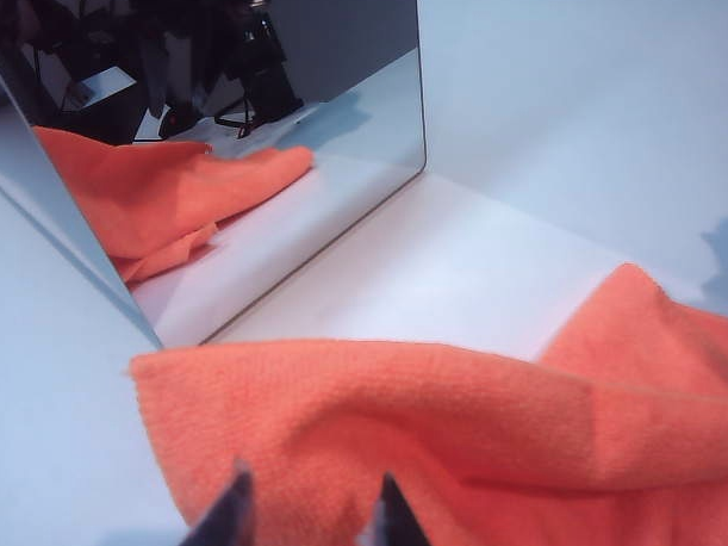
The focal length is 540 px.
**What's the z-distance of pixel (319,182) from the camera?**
Around 31.2 cm.

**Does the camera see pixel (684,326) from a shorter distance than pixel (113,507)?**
no

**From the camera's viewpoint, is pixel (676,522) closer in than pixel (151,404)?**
no

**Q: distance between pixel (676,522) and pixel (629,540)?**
I get 2.0 cm.

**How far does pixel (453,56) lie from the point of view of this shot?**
42.3 cm from the camera.

